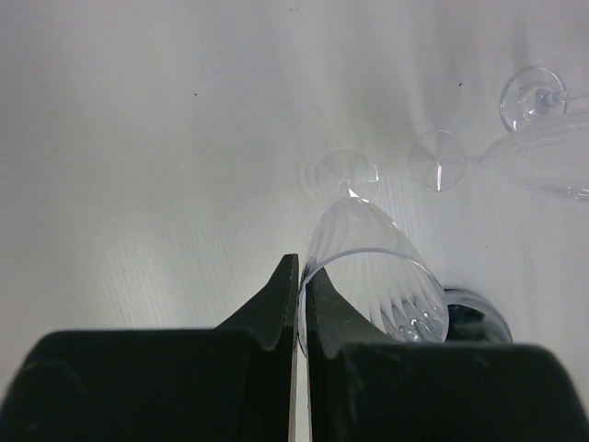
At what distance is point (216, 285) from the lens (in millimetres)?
337

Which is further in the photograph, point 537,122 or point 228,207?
point 537,122

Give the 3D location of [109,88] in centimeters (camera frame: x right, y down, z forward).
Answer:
(-16.0, -11.2, 30.1)

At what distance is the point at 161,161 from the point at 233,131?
6.8 centimetres

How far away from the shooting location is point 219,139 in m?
0.318

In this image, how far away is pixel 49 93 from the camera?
0.296 metres

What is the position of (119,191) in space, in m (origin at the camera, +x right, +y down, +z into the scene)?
(-0.158, -0.027, 0.314)

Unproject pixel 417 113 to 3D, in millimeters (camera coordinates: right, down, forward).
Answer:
(111, -101, 336)

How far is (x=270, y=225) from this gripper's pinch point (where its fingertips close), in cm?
18.8

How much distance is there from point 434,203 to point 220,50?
243mm

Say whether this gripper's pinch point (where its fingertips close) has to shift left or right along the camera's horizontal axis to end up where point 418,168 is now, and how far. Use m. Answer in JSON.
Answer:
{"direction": "right", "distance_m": 0.113}

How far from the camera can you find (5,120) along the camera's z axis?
0.295m

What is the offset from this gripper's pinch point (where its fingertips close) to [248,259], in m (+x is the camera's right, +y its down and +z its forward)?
(-0.048, 0.016, 0.188)

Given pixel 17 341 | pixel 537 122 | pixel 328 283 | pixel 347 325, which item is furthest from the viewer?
pixel 537 122

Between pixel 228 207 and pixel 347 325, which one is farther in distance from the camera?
pixel 228 207

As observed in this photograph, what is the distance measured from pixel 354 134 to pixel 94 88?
228mm

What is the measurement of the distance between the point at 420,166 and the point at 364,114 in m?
0.073

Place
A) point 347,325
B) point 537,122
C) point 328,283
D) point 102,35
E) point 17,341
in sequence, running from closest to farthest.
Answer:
point 347,325
point 328,283
point 102,35
point 17,341
point 537,122

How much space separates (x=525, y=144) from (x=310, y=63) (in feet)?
0.741

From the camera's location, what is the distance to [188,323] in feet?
1.113

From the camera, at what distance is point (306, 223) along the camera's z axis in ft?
1.111

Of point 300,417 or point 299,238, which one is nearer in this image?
point 299,238

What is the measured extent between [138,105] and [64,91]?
60 mm

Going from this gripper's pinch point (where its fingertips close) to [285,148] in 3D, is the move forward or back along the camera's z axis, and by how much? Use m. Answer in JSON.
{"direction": "forward", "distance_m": 0.177}

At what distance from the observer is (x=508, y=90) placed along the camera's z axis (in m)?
0.342

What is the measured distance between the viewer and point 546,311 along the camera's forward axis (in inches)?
15.18

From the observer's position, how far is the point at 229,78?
0.311 metres
